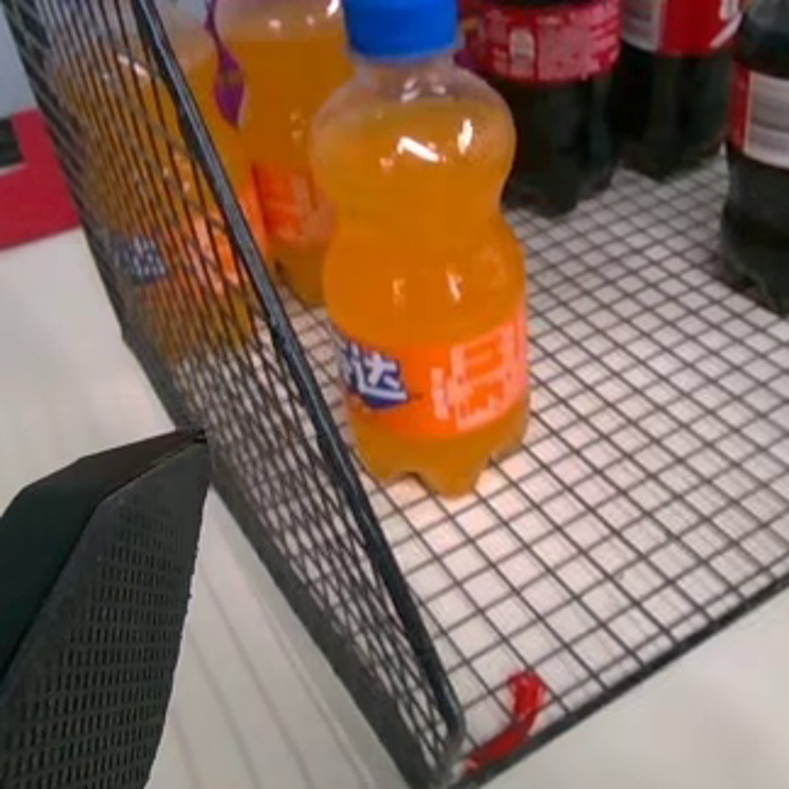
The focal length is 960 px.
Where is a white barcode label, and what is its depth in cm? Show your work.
Pixel: (780, 103)
Opposite edges: (771, 164), (781, 82)
Size in pixels = √((781 − 771)² + (164 − 82)²) = 83 px
Actual size ≈ 2.8 cm
Depth = focal length × actual size / size in pixels = 960 × 2.8 / 83 = 32.4 cm
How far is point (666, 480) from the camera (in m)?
0.310
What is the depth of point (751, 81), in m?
0.326
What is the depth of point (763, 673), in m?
0.250
